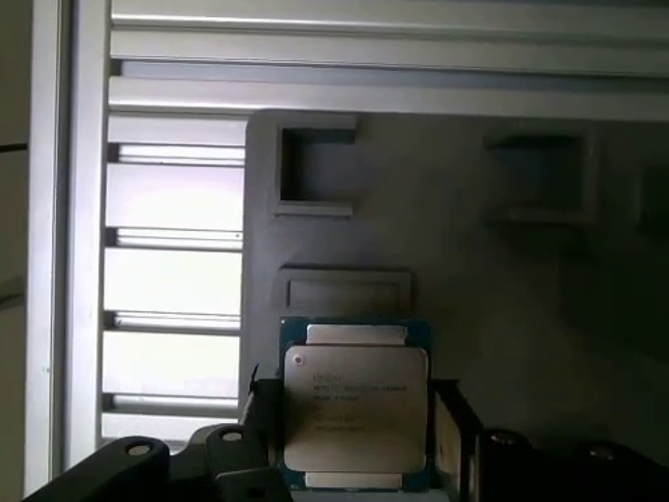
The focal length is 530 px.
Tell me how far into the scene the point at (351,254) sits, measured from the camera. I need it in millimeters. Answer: about 240 millimeters
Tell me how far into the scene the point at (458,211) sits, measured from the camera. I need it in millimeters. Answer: about 241 millimeters
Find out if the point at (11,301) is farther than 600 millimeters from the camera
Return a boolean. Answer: true
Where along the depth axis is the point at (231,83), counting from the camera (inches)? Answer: about 9.5 inches
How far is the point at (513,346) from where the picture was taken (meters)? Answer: about 0.245 meters
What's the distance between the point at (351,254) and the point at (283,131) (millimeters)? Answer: about 67 millimeters
